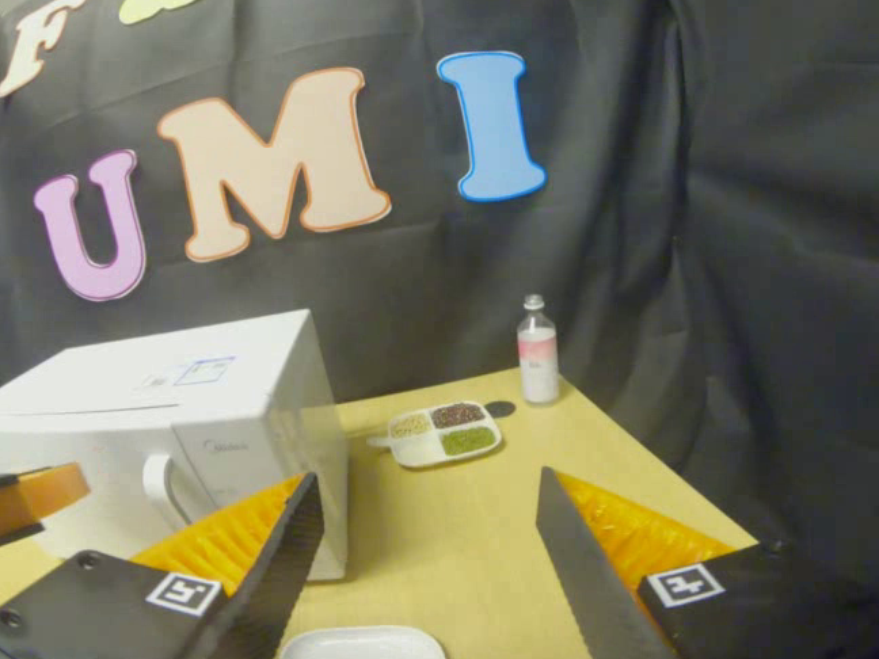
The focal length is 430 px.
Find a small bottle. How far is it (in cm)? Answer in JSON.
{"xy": [536, 350], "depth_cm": 60.8}
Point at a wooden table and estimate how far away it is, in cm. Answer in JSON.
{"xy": [449, 532], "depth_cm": 41.1}
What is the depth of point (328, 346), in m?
0.73
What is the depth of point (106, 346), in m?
0.48
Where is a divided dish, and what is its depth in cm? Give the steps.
Position in the image: (444, 434)
Edges: (387, 447), (497, 423)
Size in pixels = sqrt((497 - 387)^2 + (447 - 423)^2) = 113 px
True size ≈ 16.4 cm
Distance = focal length * true size / size in pixels = 430 * 16.4 / 113 = 62.4 cm
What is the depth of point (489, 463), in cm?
52.6
